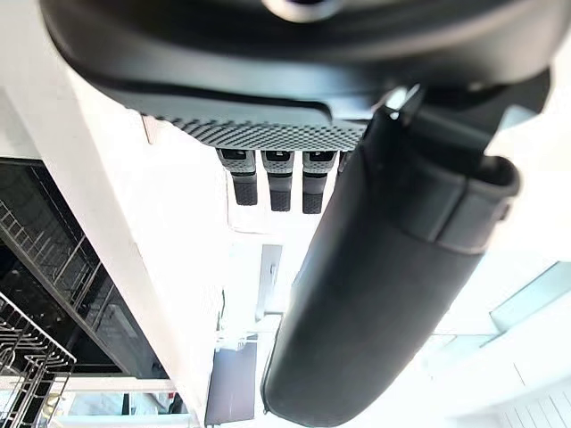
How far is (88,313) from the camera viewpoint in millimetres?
393

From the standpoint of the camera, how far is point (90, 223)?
0.771 ft

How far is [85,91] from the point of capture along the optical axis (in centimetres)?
16.5

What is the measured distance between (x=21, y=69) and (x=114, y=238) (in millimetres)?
146

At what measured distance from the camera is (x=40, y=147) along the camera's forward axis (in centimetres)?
18.2

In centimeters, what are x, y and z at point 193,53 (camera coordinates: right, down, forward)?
(-1.7, -2.8, 4.2)

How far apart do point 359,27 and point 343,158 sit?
9.2 centimetres

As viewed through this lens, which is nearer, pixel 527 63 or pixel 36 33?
pixel 527 63

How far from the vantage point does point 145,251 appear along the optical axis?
0.283 metres

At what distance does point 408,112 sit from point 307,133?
3.4 cm

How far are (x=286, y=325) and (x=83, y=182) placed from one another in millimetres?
221

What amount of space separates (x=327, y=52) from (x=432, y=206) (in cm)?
3.0

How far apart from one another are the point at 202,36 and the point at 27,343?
707mm

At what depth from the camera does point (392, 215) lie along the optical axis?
0.048 metres

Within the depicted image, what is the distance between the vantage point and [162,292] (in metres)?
0.346

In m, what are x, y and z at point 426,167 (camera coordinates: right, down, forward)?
(0.021, -0.010, 0.045)

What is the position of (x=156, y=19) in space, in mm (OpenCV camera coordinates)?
(-21, -30, 39)

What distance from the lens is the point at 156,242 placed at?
315 mm

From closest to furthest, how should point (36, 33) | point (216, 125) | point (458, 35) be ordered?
point (458, 35)
point (216, 125)
point (36, 33)

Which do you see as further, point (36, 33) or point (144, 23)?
point (36, 33)

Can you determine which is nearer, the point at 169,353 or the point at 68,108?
the point at 68,108

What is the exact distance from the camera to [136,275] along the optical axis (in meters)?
0.296

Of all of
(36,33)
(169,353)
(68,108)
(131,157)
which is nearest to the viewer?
(36,33)
